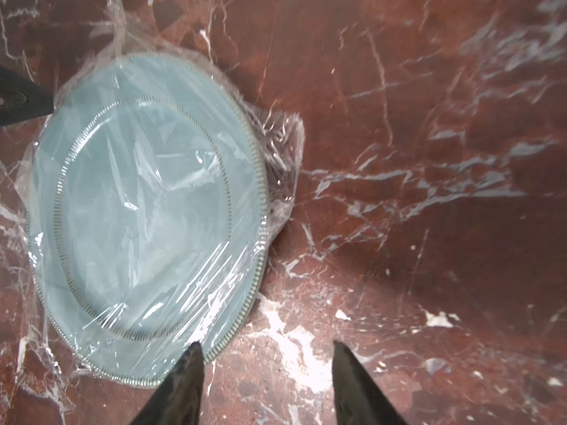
Query: Hey, is the plate at <147, 205> within 30 cm of your fingertips right now? Reply YES or NO.
Result: YES
